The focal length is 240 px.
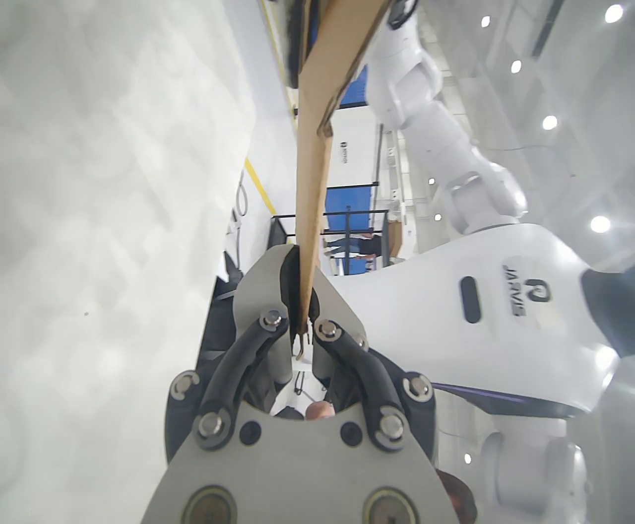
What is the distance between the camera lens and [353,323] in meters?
0.095

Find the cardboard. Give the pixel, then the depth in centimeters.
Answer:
(313, 189), 7.6 centimeters

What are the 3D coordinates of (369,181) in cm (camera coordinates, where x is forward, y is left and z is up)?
(381.0, -107.2, 135.9)

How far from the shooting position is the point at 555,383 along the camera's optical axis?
26.8cm

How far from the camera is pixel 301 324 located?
0.377ft

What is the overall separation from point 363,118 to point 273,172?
165.9cm

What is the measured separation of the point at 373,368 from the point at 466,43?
6.889 meters

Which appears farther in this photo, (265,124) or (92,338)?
(265,124)

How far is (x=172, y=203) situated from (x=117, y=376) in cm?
21.0

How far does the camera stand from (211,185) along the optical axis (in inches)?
15.59

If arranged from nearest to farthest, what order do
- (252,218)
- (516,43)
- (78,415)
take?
1. (78,415)
2. (252,218)
3. (516,43)

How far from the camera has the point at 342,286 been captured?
510 mm

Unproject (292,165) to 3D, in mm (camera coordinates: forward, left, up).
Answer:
(2923, 137, 1244)

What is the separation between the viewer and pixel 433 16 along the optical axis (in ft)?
15.284

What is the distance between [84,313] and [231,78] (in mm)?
488

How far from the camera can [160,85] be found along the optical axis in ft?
0.912

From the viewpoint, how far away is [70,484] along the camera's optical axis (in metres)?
0.170
